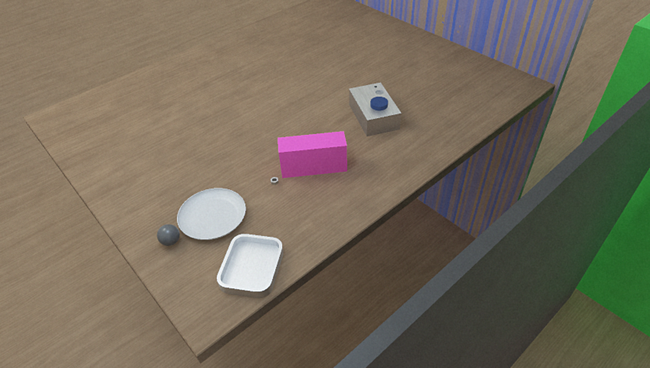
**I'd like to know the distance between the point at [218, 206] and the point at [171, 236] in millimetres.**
127mm

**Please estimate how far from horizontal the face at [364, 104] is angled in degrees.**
1 deg

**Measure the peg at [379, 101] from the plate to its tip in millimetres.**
11mm

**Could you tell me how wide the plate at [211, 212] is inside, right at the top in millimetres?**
138mm

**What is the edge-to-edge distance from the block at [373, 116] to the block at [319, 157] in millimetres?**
92mm

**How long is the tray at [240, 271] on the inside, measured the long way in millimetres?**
110mm

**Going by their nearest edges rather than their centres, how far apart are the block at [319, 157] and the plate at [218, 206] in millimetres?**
107mm

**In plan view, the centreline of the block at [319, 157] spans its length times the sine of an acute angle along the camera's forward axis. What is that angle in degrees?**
6 deg

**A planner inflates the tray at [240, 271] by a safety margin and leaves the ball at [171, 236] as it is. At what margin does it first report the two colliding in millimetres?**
108mm

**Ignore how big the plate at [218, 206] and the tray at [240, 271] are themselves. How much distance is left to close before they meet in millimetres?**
23mm

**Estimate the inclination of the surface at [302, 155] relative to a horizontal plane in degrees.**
90 deg

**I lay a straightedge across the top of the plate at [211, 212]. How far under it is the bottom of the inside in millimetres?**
13mm

